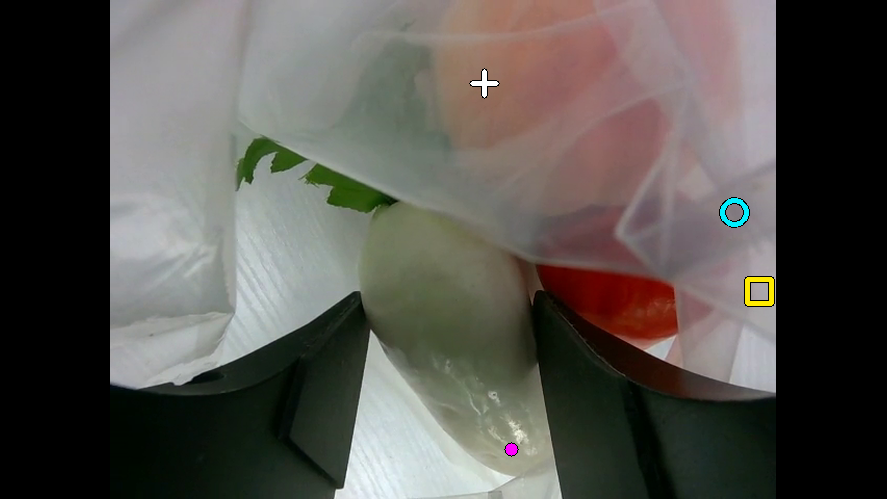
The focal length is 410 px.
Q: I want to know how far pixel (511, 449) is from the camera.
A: About 13.6 centimetres
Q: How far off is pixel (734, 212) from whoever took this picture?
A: About 16.8 centimetres
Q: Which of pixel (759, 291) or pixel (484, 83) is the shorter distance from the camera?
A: Pixel (484, 83)
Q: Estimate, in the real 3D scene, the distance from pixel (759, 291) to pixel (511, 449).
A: About 14.3 centimetres
